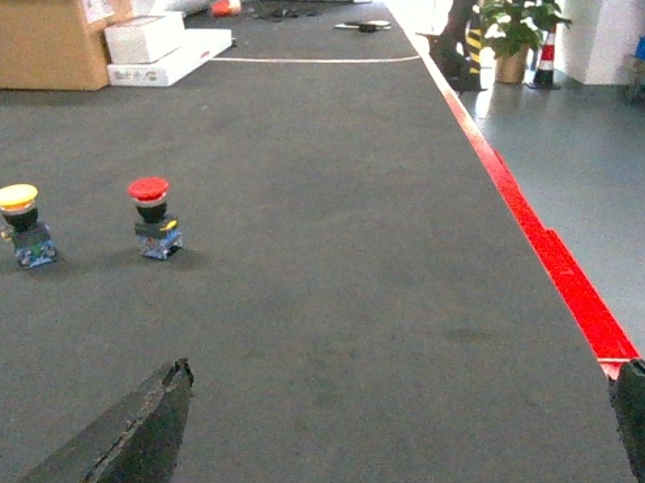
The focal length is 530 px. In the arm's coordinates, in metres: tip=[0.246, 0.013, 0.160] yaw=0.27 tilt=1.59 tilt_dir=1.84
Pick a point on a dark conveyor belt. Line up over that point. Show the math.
Dark conveyor belt: pixel (400, 401)
Spot straight below the gripper: below the picture
Error right in the picture: about 0.026 m
Error up in the picture: about 0.205 m
Picture right, in the arm's axes = (cos(yaw), sin(yaw)) = (cos(0.27), sin(0.27)) = (0.964, 0.267)
Picture up, in the arm's axes = (-sin(yaw), cos(yaw)) = (-0.267, 0.964)
Move = error right * picture right + error up * picture up = 0.026 * (0.964, 0.267) + 0.205 * (-0.267, 0.964) = (-0.030, 0.205) m
New position = tip + move = (0.246, 0.013) + (-0.030, 0.205) = (0.216, 0.218) m
Length of the move = sqrt((-0.030)^2 + 0.205^2) = 0.207 m
Already lined up (within 0.02 m)? 0.207 >= 0.02, so no
